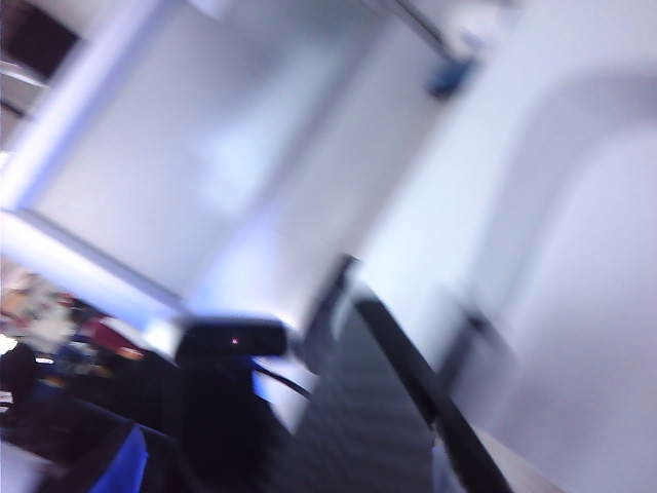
Of the point at <550, 83> and the point at <402, 22>, which has the smaller depth?
The point at <550, 83>
How far apart are the point at <151, 178> and the point at <364, 231> in real space, point to point?
Around 32.5 cm
Is the distance from the camera to the point at <426, 100> greater than the distance to the point at <154, 455>?
Yep
Tell me how far into the scene the point at <151, 178> sits, measured from the camera.
Around 68.1 cm
